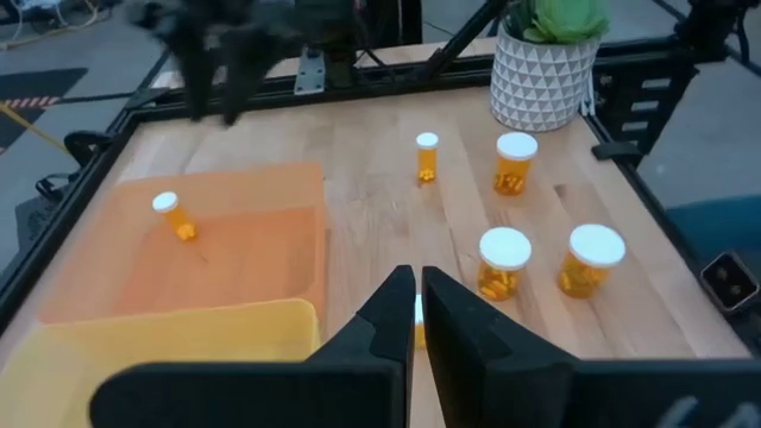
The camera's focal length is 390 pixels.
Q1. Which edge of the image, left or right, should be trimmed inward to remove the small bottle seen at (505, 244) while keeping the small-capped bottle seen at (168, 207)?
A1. right

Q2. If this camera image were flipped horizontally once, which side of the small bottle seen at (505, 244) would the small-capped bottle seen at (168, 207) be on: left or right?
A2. right

